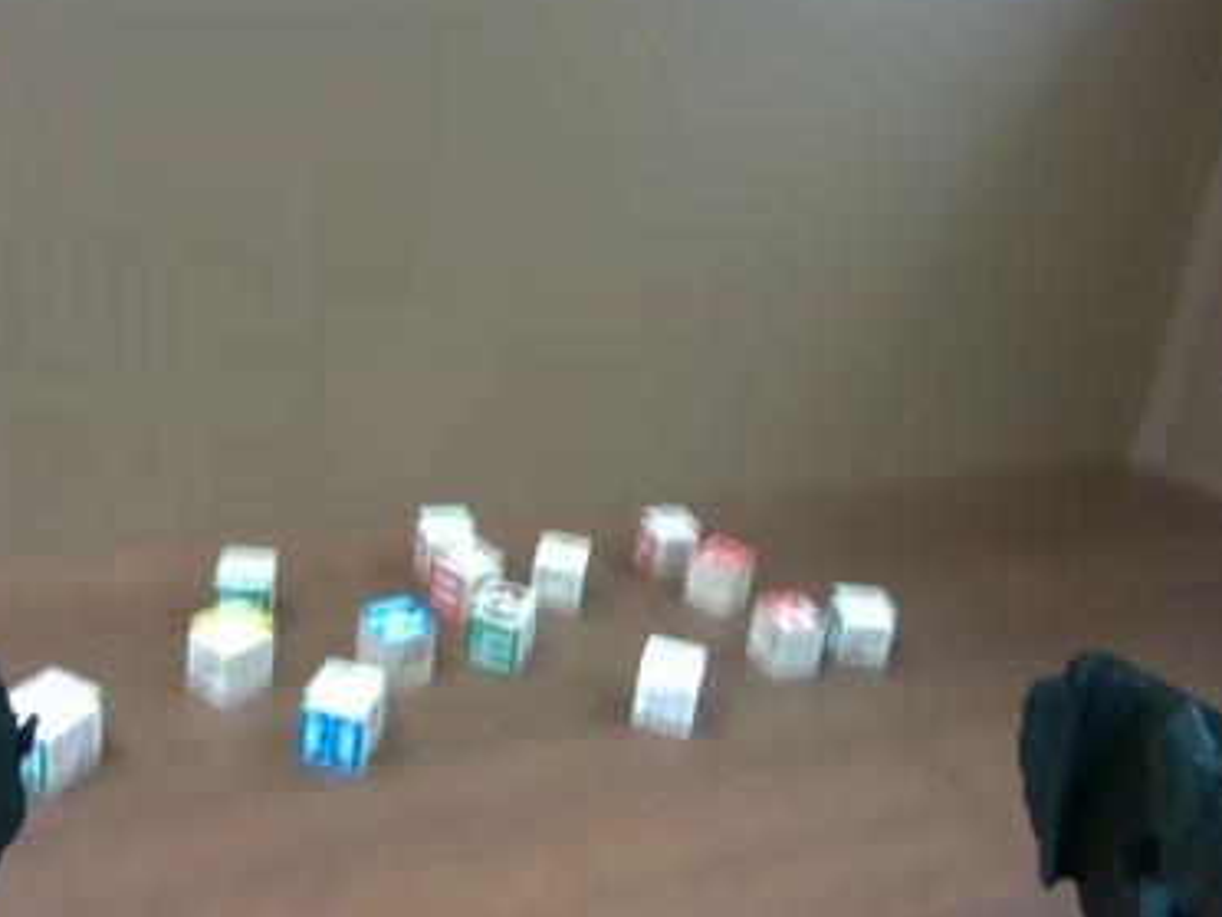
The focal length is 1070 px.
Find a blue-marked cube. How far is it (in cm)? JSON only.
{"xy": [392, 645], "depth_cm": 52.9}
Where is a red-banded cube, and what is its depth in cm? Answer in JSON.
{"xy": [786, 632], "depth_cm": 58.8}
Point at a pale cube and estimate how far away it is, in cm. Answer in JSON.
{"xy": [57, 698], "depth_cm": 44.7}
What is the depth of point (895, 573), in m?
0.734
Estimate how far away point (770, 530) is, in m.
0.777
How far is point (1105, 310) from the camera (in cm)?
97.0
